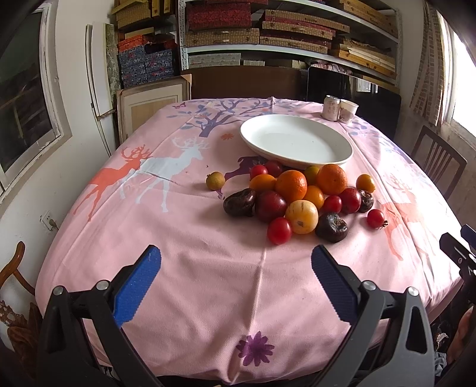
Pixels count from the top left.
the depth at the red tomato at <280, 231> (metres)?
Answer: 0.199 m.
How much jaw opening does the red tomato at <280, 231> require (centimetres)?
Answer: 2.9 cm.
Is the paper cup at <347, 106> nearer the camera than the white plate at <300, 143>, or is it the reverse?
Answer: The white plate.
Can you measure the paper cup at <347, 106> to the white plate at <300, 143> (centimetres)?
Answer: 34.6 cm.
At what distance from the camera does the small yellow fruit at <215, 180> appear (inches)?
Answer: 10.9 in.
